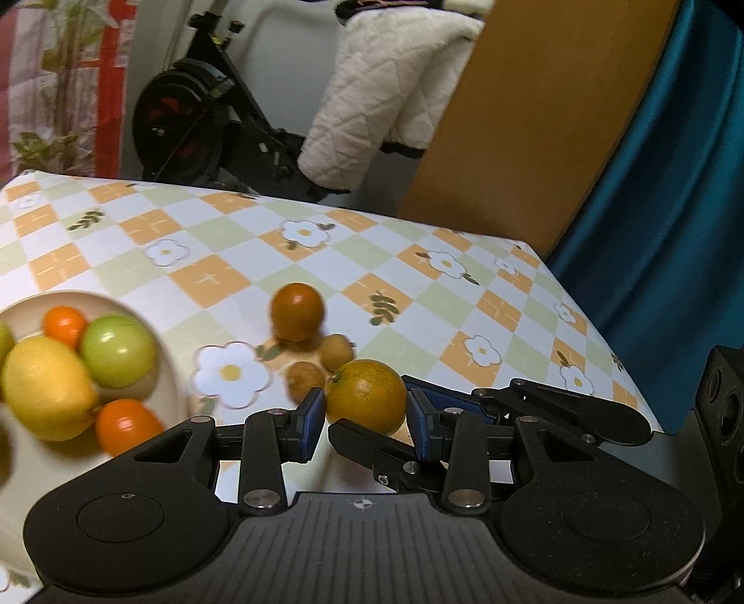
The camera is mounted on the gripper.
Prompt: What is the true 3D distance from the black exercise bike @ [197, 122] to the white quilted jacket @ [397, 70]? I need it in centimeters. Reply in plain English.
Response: I get 70.3 cm.

